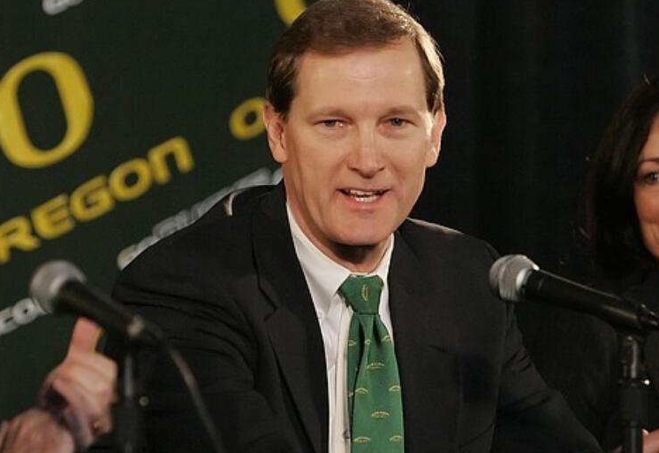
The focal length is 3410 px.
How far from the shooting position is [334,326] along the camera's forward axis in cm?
620

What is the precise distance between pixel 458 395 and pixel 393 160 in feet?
1.45

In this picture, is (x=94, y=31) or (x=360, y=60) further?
(x=94, y=31)

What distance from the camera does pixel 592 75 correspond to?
1014 centimetres

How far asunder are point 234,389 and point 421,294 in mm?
766

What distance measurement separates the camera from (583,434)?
6.33 metres

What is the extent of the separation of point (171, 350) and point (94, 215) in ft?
17.1

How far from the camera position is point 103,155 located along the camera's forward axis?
9.43 metres

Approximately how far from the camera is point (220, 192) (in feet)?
31.4

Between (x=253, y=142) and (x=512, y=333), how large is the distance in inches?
122

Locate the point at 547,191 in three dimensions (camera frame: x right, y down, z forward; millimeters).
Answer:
(648, -104, 10165)

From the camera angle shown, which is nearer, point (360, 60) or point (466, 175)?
point (360, 60)

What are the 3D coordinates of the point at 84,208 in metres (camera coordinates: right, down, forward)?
(-0.68, -0.05, 9.40)

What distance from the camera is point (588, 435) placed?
634 centimetres

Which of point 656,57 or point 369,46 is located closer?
point 369,46

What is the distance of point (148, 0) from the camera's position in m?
9.49

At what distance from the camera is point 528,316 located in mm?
9865

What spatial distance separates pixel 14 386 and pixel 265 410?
370cm

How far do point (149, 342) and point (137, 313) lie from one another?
179 cm

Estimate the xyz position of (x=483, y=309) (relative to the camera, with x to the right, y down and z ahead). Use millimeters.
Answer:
(292, 156, 6456)

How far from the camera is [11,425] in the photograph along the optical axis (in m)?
4.95
